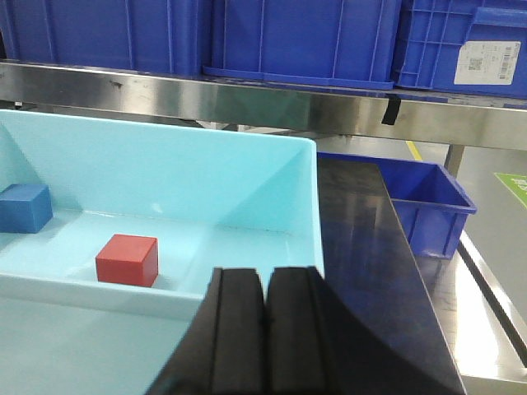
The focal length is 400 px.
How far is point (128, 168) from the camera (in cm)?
40.3
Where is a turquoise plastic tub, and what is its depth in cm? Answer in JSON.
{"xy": [248, 177], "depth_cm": 39.4}
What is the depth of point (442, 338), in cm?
29.4
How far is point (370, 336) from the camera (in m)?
0.085
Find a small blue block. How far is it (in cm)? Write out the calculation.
Position in the image: (24, 208)
Opposite edges: (26, 183), (26, 233)
Apparent size = 233 − 183 = 50 px
True size ≈ 4.7 cm
Distance = focal length × true size ÷ apparent size = 400 × 4.7 ÷ 50 = 37.6 cm
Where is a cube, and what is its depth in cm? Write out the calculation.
Position in the image: (126, 260)
Opposite edges: (95, 257), (158, 263)
Apparent size = √((158 − 95)² + (263 − 257)²) = 63 px
True size ≈ 4.9 cm
Distance = focal length × true size ÷ apparent size = 400 × 4.9 ÷ 63 = 31.1 cm
